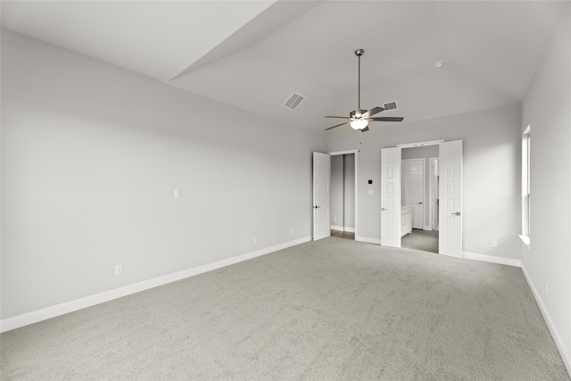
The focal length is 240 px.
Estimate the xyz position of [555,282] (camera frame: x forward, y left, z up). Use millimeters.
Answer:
(2258, -2515, -856)

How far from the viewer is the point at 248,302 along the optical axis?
2982 millimetres

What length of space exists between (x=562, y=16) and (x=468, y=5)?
741 millimetres

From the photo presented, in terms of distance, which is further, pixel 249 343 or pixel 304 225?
pixel 304 225

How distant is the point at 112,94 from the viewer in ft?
10.2

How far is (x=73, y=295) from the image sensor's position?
281 cm

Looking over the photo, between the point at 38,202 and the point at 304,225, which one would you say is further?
the point at 304,225

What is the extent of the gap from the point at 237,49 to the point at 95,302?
3.58 m

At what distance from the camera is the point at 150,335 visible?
2.32 meters

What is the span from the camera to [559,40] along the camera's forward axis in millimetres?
2168

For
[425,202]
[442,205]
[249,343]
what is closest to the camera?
[249,343]

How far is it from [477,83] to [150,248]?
19.4 feet

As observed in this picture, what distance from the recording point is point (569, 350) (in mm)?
1847

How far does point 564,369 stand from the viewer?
1848mm

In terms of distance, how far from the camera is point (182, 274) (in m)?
3.76

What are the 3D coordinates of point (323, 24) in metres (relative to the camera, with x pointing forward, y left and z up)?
(3.05, -0.48, 2.09)

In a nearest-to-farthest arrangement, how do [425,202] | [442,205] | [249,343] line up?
[249,343] < [442,205] < [425,202]

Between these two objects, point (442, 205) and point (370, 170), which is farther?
point (370, 170)

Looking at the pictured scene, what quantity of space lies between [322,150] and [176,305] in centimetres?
515

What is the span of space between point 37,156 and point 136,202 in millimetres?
1079

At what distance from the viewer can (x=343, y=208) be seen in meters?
7.84

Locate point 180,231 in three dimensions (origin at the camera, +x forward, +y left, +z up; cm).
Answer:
(376, 163, -64)

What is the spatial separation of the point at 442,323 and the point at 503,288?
1610 mm
